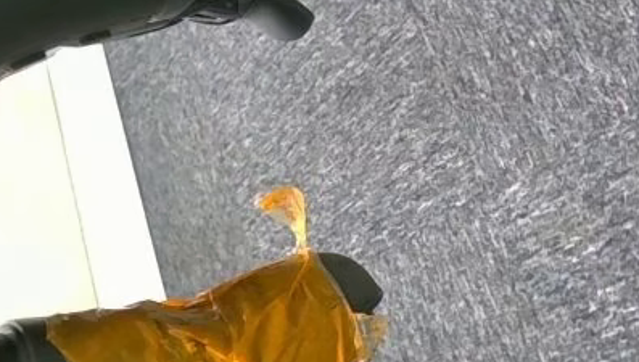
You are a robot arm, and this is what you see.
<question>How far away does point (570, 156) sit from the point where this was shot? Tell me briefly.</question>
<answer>About 663 mm from the camera.</answer>
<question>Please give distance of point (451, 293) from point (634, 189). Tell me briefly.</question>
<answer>Roughly 267 mm in a straight line.</answer>
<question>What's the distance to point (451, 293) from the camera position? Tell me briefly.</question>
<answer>Maybe 805 mm.</answer>
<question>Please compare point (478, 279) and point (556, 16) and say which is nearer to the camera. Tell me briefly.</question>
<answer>Point (556, 16) is closer to the camera.</answer>
